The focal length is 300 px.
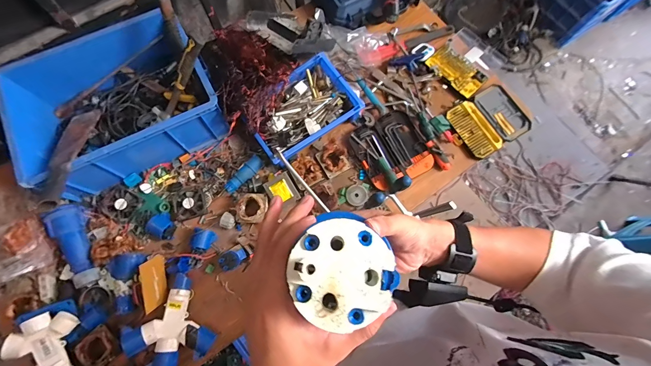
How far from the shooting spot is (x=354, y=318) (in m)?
0.178

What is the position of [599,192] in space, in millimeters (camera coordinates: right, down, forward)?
(1693, 60, 1834)

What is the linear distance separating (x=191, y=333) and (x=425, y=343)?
0.590m

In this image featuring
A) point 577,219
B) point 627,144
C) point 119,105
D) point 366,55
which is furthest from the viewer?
point 627,144

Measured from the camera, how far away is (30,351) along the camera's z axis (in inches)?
26.24

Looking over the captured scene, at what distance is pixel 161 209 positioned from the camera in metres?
0.836

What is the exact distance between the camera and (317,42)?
3.052 feet

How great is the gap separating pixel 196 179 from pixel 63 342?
1.594 feet

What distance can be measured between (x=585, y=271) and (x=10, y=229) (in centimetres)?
112.3

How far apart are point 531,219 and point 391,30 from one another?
4.516ft

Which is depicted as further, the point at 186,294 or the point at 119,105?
the point at 119,105

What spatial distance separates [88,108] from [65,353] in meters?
0.664

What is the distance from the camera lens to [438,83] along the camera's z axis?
3.291 feet

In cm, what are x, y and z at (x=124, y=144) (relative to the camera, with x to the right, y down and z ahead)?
(-48.6, -9.4, 71.8)

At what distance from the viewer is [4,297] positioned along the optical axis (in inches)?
30.56

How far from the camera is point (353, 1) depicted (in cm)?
97.7

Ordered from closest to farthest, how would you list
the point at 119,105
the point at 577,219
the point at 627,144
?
the point at 119,105, the point at 577,219, the point at 627,144

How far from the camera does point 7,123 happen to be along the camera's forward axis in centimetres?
72.1

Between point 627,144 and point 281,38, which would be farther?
point 627,144

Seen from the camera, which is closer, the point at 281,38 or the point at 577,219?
the point at 281,38

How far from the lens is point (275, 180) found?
819mm

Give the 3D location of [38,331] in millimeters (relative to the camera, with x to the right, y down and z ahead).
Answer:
(-657, 339, 679)

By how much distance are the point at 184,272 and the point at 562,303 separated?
782 millimetres
